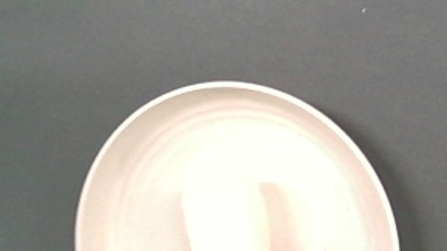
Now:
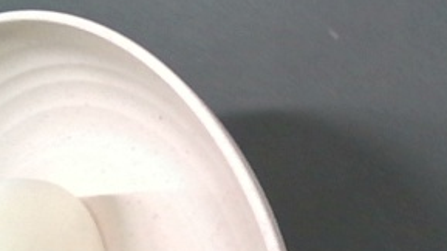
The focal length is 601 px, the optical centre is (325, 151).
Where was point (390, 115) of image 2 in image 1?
[403, 72]
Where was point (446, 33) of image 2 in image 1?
out of view
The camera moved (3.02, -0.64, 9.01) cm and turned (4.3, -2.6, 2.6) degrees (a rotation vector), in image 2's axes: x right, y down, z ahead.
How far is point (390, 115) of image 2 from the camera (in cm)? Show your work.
In image 1: (403, 72)
Lens distortion: small
With the camera's turn undone = (403, 72) rotated by (-4.3, 2.6, -2.6) degrees = (428, 113)
Disparity in x = 428 − 390 = 38 px
Pixels from centre = 428 − 325 = 103 px
Depth = (focal length × move right − pixels from centre × move ahead) ÷ disparity = (601 × 3.02 − 103 × 9.01) ÷ 38 = (1815.02 − 928.03) ÷ 38 = 886.99 ÷ 38 = 23.3 cm
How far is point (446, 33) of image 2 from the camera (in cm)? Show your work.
In image 1: out of view, so can't triangulate
Depth by eye ≈ 23.7 cm
